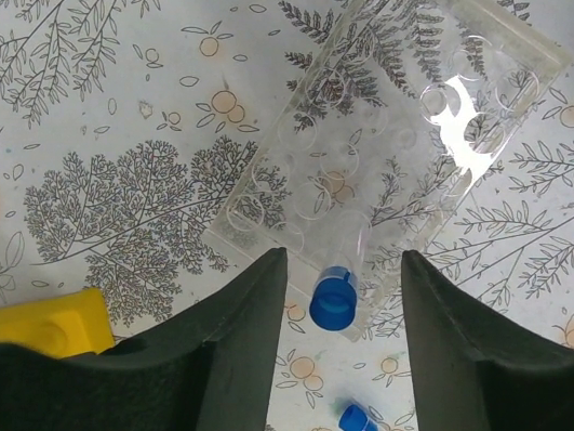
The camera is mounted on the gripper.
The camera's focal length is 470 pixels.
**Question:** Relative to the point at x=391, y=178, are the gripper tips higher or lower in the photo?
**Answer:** The gripper tips are lower in the photo.

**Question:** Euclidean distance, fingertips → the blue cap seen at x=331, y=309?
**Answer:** About 2.5 cm from the blue cap seen at x=331, y=309.

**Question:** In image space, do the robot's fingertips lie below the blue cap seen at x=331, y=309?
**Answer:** No.

